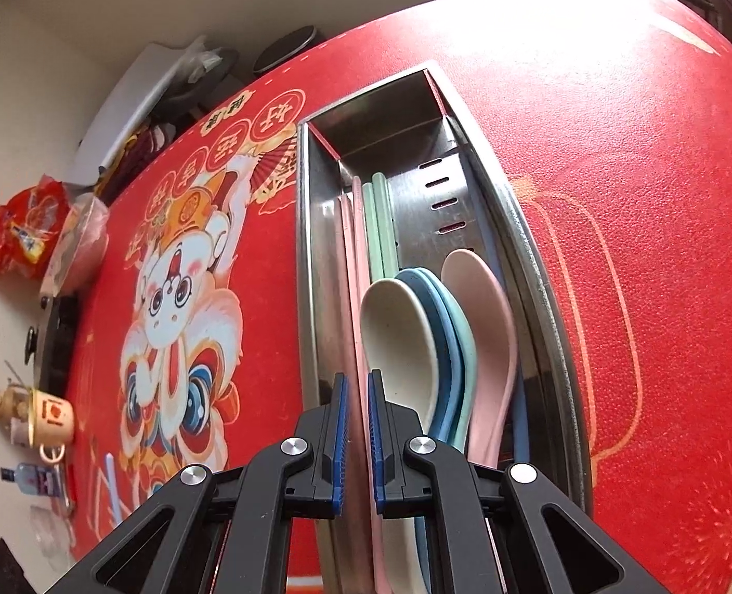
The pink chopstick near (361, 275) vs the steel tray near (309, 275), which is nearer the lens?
The steel tray.
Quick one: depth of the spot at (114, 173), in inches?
22.7 in.
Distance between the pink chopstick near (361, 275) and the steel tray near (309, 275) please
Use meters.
0.040 m.
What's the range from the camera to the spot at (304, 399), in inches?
4.5 in.
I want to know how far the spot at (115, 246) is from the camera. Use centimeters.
40.6 cm.
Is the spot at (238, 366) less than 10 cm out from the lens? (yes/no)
No.
